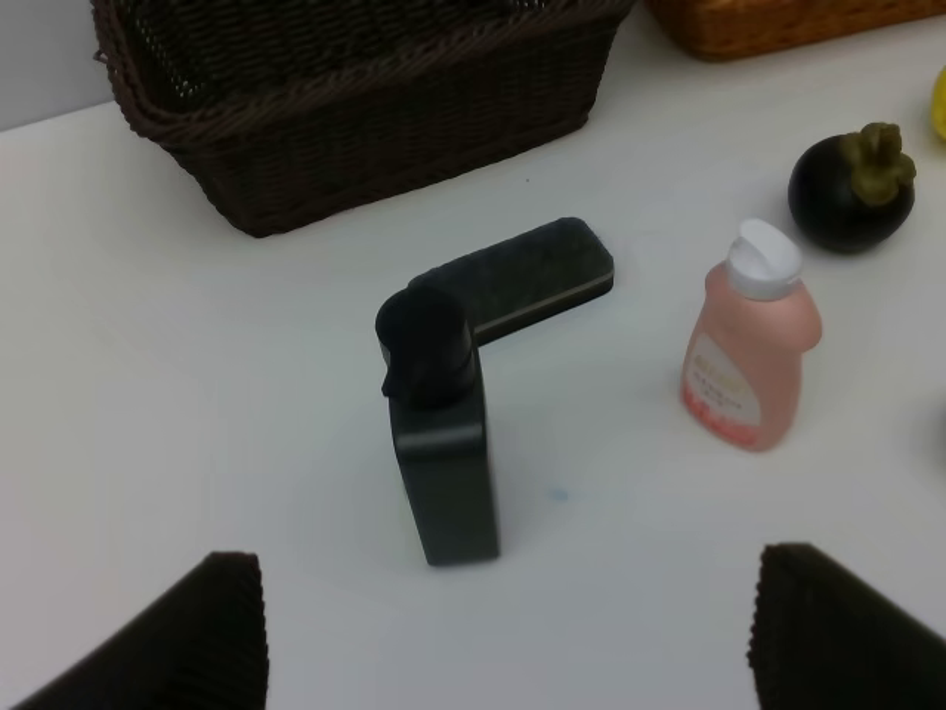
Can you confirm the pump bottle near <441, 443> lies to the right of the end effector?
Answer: No.
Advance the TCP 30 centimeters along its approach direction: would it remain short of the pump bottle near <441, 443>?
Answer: No.
